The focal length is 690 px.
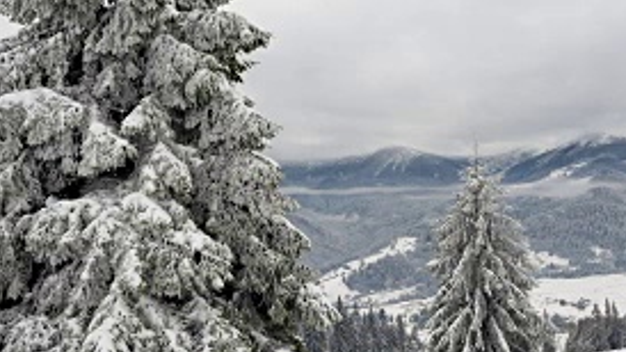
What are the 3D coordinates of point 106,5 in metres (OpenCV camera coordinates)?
(-3.72, -3.09, 12.57)

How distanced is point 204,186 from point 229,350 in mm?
2947

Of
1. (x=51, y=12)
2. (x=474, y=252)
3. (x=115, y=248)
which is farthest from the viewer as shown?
(x=474, y=252)

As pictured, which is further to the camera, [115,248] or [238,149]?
[238,149]

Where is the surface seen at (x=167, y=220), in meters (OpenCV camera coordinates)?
(-2.11, 0.64, 10.35)

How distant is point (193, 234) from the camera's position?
36.0 ft

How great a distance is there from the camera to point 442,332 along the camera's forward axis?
99.1 ft

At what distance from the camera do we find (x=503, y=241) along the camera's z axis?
29229 millimetres

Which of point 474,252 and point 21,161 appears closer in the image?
point 21,161

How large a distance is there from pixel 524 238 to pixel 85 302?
869 inches

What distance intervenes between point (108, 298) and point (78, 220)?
4.19 ft

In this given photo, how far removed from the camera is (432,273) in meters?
31.6

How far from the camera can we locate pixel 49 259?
11.8m

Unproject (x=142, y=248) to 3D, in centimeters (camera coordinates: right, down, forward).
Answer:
(-248, 104, 1038)

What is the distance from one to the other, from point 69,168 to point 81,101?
128 centimetres

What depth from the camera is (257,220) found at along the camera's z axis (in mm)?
12866

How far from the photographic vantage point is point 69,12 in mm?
12427

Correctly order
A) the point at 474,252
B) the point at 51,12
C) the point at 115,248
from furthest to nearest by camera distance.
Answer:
the point at 474,252
the point at 51,12
the point at 115,248

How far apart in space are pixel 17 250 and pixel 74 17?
13.6 ft

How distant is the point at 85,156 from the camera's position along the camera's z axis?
35.7 ft

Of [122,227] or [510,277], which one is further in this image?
[510,277]

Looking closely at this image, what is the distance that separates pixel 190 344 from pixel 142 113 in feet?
12.3

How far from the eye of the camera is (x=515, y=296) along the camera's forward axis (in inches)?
1128
